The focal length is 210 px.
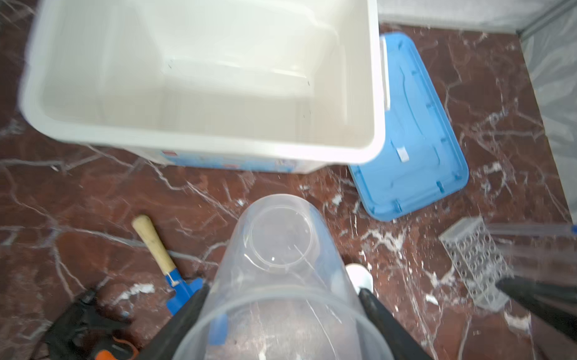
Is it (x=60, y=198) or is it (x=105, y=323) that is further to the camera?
(x=60, y=198)

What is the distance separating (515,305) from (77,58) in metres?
0.784

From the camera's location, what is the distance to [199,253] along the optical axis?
32.7 centimetres

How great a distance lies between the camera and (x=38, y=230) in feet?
0.953

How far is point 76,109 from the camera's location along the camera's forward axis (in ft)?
0.684

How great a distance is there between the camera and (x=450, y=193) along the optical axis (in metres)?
0.418

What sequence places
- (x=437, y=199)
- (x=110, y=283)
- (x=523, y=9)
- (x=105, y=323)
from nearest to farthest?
1. (x=105, y=323)
2. (x=110, y=283)
3. (x=437, y=199)
4. (x=523, y=9)

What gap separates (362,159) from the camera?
0.704ft

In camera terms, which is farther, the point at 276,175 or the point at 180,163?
the point at 276,175

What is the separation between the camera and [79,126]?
0.178 metres

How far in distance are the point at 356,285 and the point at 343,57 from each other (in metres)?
0.334

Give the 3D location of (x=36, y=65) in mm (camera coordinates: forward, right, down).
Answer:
(175, -217, -93)

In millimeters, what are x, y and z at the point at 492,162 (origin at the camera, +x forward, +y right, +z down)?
(475, 452, -36)

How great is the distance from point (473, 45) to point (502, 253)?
460 mm

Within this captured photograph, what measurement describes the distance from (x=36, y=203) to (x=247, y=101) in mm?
347

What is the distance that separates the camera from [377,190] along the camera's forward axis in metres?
0.402

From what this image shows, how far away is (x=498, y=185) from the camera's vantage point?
0.467m

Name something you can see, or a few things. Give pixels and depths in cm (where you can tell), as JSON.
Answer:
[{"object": "white bin", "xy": [212, 141], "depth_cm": 19.0}, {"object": "clear beaker", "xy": [278, 241]}]
